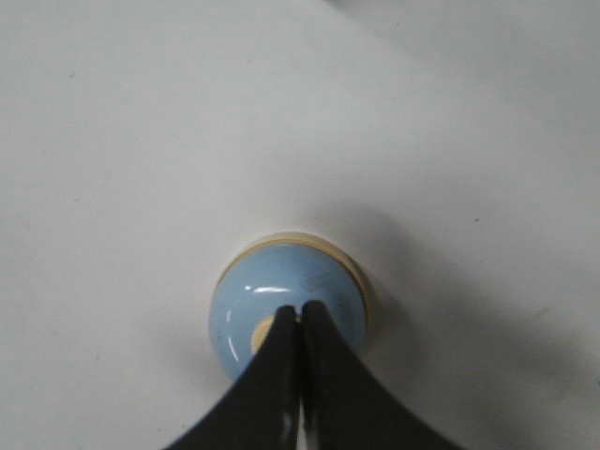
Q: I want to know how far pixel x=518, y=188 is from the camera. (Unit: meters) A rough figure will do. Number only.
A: 0.18
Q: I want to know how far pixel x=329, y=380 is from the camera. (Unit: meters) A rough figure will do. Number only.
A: 0.08
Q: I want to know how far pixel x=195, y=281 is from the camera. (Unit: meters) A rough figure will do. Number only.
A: 0.20
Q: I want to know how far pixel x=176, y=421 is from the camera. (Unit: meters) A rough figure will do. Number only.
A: 0.20
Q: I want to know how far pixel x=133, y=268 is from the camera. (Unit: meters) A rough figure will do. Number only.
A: 0.20
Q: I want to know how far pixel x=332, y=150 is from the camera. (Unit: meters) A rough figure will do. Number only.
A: 0.19
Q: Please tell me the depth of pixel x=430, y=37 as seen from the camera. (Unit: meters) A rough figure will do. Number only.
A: 0.19
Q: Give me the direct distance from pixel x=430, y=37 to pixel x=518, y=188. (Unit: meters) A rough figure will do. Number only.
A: 0.07
